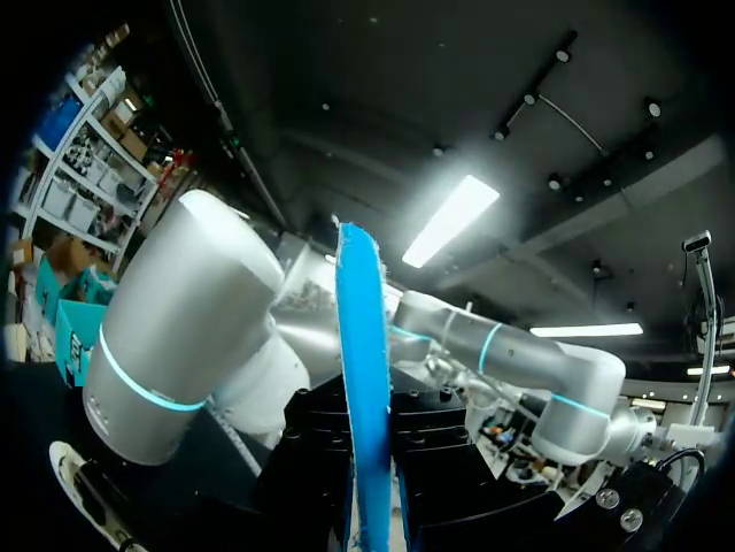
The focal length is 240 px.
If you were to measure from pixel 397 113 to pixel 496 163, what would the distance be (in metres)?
1.216

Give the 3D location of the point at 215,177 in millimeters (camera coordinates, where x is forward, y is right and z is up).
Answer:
(3129, -2758, 1818)

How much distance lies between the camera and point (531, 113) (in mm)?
1395

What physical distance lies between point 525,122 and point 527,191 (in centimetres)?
92.7

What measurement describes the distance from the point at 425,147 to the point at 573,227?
6.267 ft

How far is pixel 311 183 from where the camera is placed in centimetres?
450.3

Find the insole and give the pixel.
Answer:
(363, 381)

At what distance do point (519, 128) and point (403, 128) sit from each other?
130.3 cm

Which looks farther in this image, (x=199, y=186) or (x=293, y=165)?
(x=293, y=165)

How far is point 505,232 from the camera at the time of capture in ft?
10.164

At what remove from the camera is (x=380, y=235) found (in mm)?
5337

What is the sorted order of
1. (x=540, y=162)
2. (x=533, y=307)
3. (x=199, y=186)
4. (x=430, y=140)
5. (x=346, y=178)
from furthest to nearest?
(x=533, y=307), (x=346, y=178), (x=199, y=186), (x=430, y=140), (x=540, y=162)

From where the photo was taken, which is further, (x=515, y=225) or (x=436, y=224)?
(x=515, y=225)

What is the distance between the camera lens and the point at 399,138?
2536 millimetres

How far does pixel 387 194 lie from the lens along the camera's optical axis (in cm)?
375.7

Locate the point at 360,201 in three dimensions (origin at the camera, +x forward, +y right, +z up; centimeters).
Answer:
(438.0, -34.3, 156.6)

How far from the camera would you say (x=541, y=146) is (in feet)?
5.402

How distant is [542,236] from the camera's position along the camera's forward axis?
2365 millimetres
